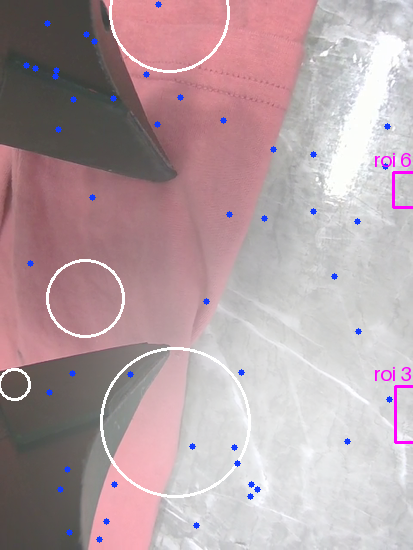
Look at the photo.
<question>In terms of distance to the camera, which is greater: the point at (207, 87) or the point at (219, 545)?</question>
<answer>The point at (219, 545).</answer>
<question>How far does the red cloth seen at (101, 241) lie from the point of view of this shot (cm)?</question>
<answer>16.4 cm.</answer>
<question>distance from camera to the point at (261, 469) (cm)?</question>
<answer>18.1 cm.</answer>
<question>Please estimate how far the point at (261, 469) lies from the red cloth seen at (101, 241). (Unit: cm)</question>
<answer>14.8 cm.</answer>
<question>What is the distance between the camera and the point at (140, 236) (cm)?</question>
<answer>15.8 cm.</answer>
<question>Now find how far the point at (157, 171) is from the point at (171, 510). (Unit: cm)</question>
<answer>20.0 cm.</answer>
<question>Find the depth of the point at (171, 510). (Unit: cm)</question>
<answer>20.5 cm.</answer>
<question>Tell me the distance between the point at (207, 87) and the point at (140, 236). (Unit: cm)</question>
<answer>6.9 cm.</answer>
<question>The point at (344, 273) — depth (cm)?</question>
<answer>14.5 cm.</answer>
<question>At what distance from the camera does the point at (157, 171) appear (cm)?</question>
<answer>13.8 cm.</answer>
